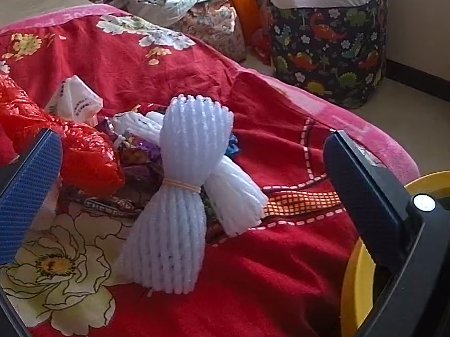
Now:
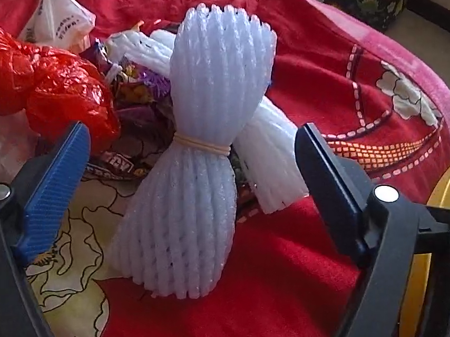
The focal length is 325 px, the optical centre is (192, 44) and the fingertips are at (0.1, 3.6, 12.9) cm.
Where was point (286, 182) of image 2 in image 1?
[243, 214]
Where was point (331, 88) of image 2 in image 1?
[286, 151]
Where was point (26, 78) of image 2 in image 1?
[62, 140]
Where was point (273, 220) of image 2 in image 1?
[234, 241]
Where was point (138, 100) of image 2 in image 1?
[137, 161]
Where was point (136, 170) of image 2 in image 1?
[136, 209]
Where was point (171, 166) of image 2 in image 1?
[161, 199]
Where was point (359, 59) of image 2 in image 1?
[311, 129]
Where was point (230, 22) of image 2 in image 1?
[199, 106]
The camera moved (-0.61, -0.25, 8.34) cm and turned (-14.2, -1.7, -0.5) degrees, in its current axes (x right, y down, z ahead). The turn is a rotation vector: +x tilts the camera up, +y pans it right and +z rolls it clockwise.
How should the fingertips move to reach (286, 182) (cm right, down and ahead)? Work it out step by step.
Same point in image 1: (243, 214)
Lens distortion: too large to triangulate
Estimated depth: about 15.0 cm
Right of the camera: about 4.8 cm
Down from the camera: about 7.1 cm
Offset = (right, down, depth) - fingertips = (4.8, 7.1, 15.0) - (0.1, 3.6, 12.9) = (4.7, 3.5, 2.1) cm
Between the fingers? no
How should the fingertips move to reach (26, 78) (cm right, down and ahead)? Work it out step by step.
Same point in image 1: (62, 140)
Lens distortion: large, but it mostly cancels out here
With the camera's turn undone = (62, 140) rotated by (14.2, 1.7, 0.5) degrees = (78, 55)
Shift in x = 78 - 26 = 52 px
Pixels from centre = 78 - 192 = -114 px
Depth = (focal length * move right - pixels from centre * move ahead) / shift = (325 * (-0.61) - (-114) * 8.34) / 52 = (-198.25 - (-950.76)) / 52 = 752.51 / 52 = 14.5 cm
Right of the camera: about -8.2 cm
Down from the camera: about 1.7 cm
Offset = (right, down, depth) - fingertips = (-8.2, 1.7, 14.5) - (0.1, 3.6, 12.9) = (-8.3, -1.9, 1.6) cm
Between the fingers? no
